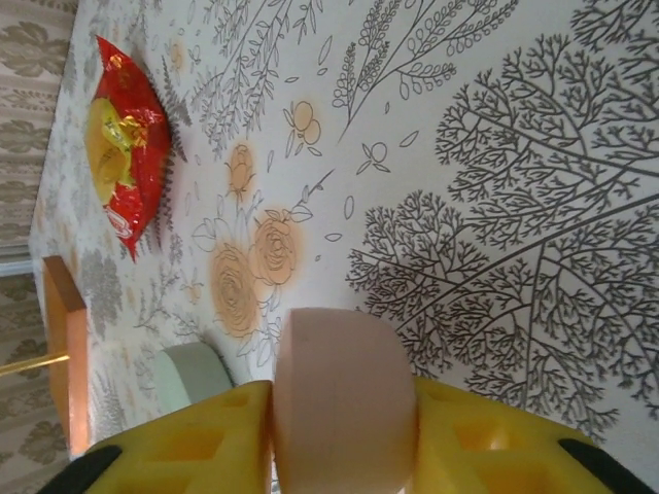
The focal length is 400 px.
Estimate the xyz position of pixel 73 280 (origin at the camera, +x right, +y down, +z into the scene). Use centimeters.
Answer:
(-28.7, 3.7, 44.1)

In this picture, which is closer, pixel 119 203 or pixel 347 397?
pixel 347 397

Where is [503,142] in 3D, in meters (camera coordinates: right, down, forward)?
(0.039, -0.024, 0.091)

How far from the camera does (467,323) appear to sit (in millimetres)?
102

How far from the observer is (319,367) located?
0.262 ft

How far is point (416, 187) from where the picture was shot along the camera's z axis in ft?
0.358

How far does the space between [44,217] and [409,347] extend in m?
0.589

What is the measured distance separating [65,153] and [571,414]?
47.1 centimetres

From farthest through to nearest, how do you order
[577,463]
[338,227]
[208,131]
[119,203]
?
[119,203]
[208,131]
[338,227]
[577,463]

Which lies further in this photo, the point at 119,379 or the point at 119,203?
the point at 119,379

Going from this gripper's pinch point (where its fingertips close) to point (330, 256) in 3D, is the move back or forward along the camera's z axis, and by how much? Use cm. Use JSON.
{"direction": "forward", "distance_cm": 4.4}

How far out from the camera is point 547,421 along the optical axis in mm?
69

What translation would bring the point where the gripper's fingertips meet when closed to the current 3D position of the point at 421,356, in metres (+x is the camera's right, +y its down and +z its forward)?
(0.024, -0.004, 0.021)

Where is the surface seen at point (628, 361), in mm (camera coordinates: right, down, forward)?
(58, 23, 78)

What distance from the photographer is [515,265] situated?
0.302ft

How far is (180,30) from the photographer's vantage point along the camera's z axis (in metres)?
0.196

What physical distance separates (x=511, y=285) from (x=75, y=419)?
53.3 cm

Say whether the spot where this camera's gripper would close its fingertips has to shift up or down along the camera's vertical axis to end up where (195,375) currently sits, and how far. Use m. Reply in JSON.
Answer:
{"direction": "down", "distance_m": 0.024}

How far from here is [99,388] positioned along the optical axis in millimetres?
413

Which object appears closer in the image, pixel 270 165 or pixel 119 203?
pixel 270 165

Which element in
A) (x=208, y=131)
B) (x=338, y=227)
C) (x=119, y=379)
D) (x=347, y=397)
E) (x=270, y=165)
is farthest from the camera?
(x=119, y=379)

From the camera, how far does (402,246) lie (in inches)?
4.51

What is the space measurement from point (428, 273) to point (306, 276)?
5.2 cm

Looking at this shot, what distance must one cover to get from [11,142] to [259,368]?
1.571 ft

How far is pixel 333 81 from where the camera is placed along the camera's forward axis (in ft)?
0.416

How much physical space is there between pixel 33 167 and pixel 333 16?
0.557 metres

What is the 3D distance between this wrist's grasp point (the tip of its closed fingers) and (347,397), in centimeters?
1.7
